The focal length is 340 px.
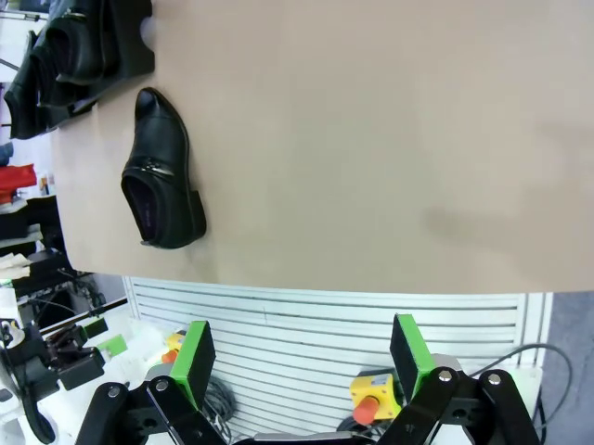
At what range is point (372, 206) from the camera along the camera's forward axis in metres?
0.385

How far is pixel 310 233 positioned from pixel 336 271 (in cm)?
5.9

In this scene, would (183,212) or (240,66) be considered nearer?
(240,66)

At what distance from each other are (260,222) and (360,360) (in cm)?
32.7

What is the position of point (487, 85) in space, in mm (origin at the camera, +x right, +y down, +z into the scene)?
(197, -151, 293)

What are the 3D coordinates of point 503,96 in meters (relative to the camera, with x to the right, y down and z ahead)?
(0.213, -0.139, 0.288)

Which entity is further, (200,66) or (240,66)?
(200,66)

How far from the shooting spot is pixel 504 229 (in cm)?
31.6

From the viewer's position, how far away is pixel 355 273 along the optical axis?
411 millimetres

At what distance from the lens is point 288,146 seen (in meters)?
0.420

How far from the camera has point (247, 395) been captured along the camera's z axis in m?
0.764

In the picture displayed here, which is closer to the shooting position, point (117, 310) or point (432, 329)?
point (432, 329)

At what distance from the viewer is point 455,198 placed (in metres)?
0.337

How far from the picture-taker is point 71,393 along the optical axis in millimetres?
589

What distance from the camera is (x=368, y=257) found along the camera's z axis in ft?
1.313

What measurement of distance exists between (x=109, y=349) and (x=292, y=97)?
1.320 ft

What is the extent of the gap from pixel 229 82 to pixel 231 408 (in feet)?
2.494

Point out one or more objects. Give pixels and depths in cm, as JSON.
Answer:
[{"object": "stand", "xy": [131, 42], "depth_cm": 45.2}]
